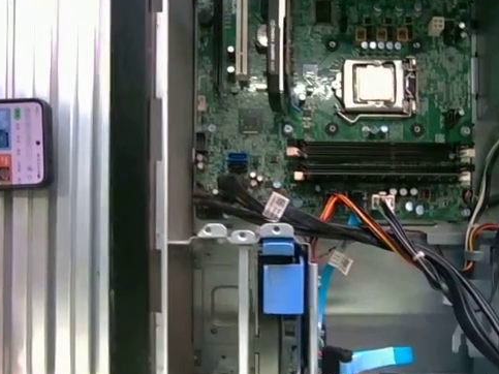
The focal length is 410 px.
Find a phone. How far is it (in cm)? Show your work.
Location: (10, 130)
Edges: (11, 99), (11, 188)
Size in the image = 188 - 99 = 89 px
True size ≈ 7.8 cm
Distance = focal length × true size / size in the image = 410 × 7.8 / 89 = 35.9 cm
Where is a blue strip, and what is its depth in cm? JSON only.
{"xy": [392, 355], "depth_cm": 19.3}
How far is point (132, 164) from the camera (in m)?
0.198
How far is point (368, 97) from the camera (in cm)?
35.3
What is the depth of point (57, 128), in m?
0.369
